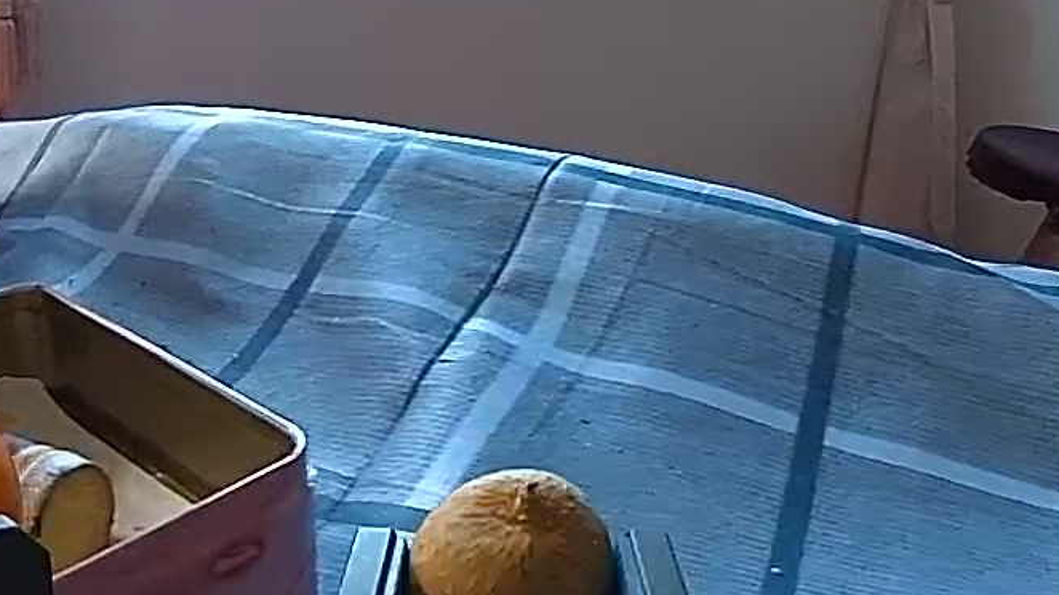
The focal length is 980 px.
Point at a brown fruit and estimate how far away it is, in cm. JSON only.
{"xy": [511, 562], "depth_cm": 10.6}
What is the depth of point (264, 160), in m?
0.449
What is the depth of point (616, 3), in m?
1.634
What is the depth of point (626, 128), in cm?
175.7
